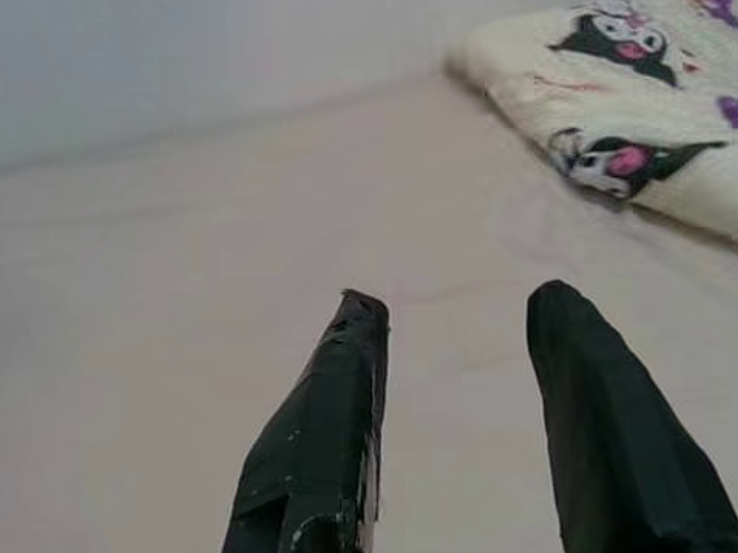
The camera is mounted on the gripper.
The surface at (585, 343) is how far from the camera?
about 0.083m
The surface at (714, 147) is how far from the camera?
about 0.708m
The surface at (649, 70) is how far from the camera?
about 0.981m
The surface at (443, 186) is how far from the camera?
about 0.865m
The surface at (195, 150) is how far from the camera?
about 0.961m
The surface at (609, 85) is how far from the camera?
about 0.934m
